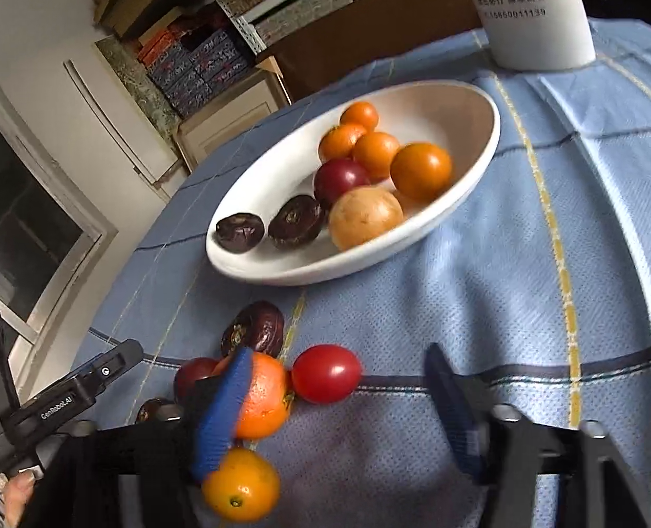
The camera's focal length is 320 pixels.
Input: Between the red fruit at column 327, row 374 and the surface at column 545, row 69, how much farther out is the latter? Give it in mm. Format: JSON
Output: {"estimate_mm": 107}
Input: How far away from the viewer does the dark fruit at column 253, row 328 sit? Give it in mm. Format: JSON
Output: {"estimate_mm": 186}
Input: When you look at this picture and think about how far things are from the camera, which would you say is nearer, the surface at column 199, row 426 or the orange at column 264, row 401? Format: JSON
Output: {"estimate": "surface at column 199, row 426"}
